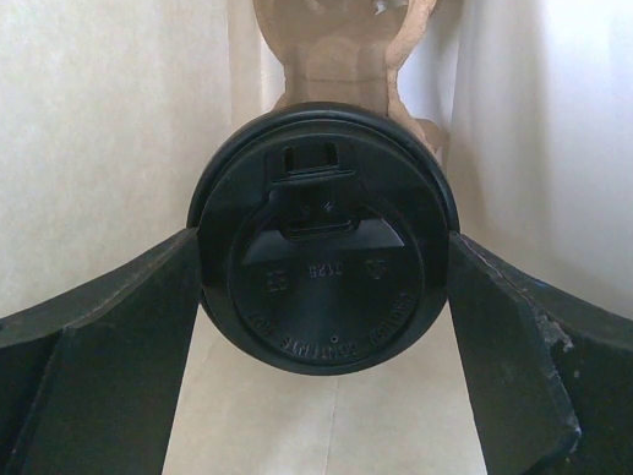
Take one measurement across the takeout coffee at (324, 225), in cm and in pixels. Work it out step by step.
Actual size ≈ 8.4 cm
Endpoints: (307, 110), (346, 372)
Apparent size = sqrt((346 - 307)^2 + (372 - 110)^2) = 265 px
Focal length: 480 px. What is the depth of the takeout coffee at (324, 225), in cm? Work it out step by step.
Distance from the camera = focal length * actual size / apparent size = 480 * 8.4 / 265 = 15.2 cm
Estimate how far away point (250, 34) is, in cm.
25.7
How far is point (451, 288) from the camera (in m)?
0.140
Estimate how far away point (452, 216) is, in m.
0.142
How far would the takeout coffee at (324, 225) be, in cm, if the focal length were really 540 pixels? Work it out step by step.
Distance from the camera = focal length * actual size / apparent size = 540 * 8.4 / 265 = 17.1 cm
